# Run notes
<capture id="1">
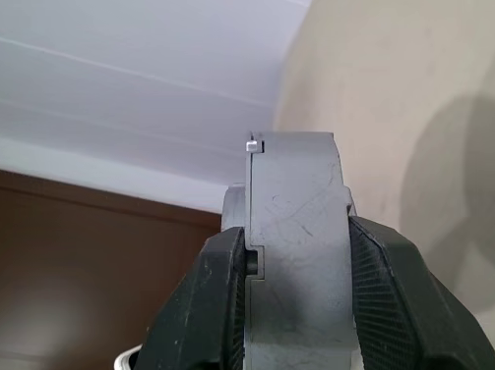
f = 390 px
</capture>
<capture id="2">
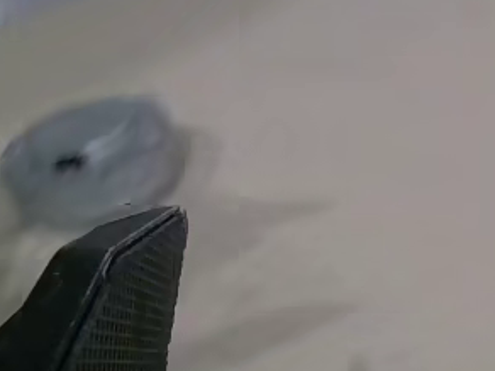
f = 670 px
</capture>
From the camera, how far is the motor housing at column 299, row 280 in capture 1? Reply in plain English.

I'd say 8.7 cm.

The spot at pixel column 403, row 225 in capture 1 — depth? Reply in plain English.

Estimated at 22.2 cm.

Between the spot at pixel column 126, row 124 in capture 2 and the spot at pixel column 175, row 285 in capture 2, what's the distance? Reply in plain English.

Estimated: 30.7 cm.

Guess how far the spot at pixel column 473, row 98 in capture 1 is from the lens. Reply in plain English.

It's roughly 18.2 cm from the lens.

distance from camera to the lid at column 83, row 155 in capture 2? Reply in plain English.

Looks like 38.8 cm.

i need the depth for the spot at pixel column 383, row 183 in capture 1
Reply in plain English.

Approximately 25.3 cm.

